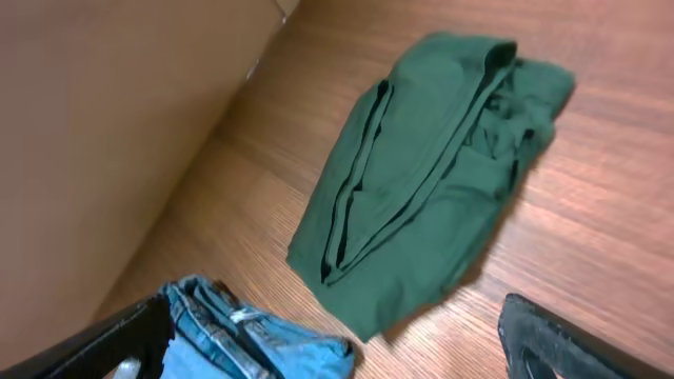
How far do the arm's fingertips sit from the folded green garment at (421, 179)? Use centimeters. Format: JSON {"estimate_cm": 14.9}
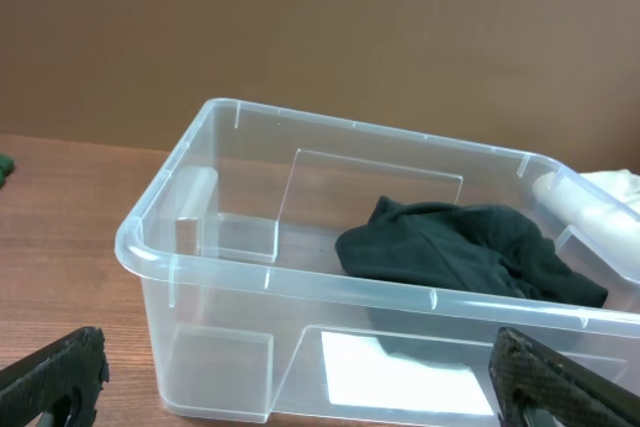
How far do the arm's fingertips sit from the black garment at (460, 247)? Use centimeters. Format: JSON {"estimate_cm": 30.8}
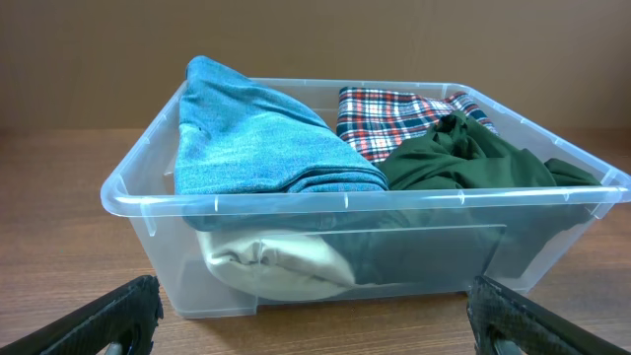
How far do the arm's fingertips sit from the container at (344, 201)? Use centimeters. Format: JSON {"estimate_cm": 10.7}
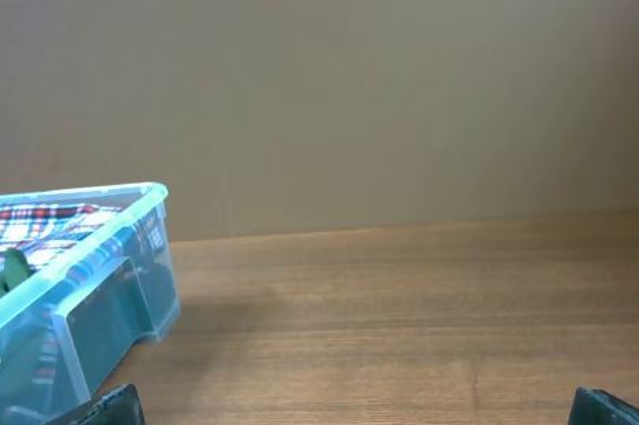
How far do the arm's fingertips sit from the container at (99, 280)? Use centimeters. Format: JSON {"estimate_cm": 33.0}
